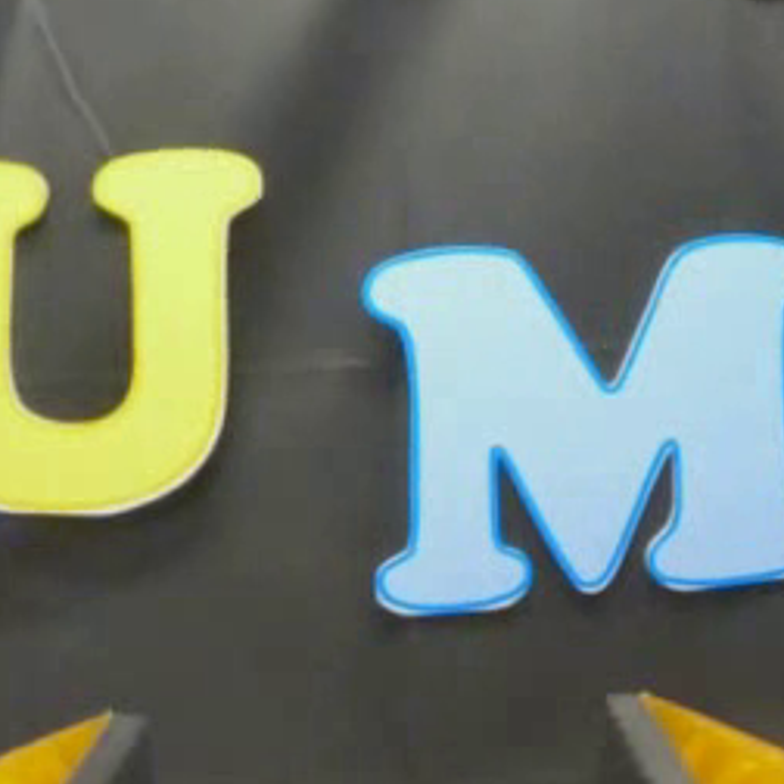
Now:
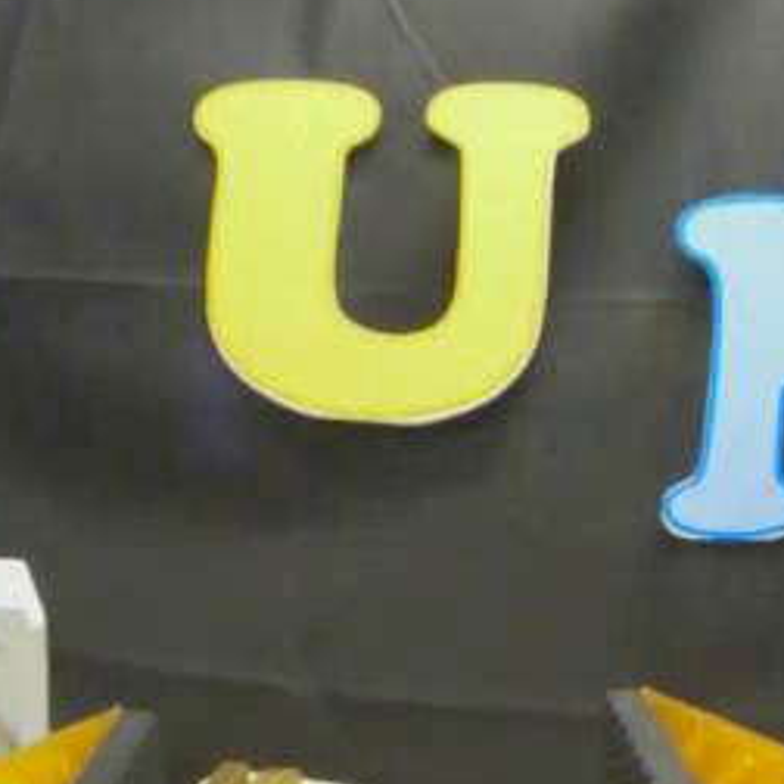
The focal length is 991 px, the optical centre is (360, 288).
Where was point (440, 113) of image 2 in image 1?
[106, 186]
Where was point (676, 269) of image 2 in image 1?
[366, 332]
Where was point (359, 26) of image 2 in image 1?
[29, 97]
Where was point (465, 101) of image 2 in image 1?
[131, 171]
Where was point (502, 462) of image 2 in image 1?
[208, 545]
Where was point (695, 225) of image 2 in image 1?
[382, 285]
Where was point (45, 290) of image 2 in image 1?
out of view
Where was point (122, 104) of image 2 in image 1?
out of view
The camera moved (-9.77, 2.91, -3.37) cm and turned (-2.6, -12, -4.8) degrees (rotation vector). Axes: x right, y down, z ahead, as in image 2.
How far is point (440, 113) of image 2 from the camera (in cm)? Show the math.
Same point in image 1: (106, 186)
Lens distortion: too large to triangulate
Depth ≈ 85.8 cm
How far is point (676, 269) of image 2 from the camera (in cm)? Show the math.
Same point in image 1: (366, 332)
Lens distortion: too large to triangulate
Depth ≈ 78.7 cm
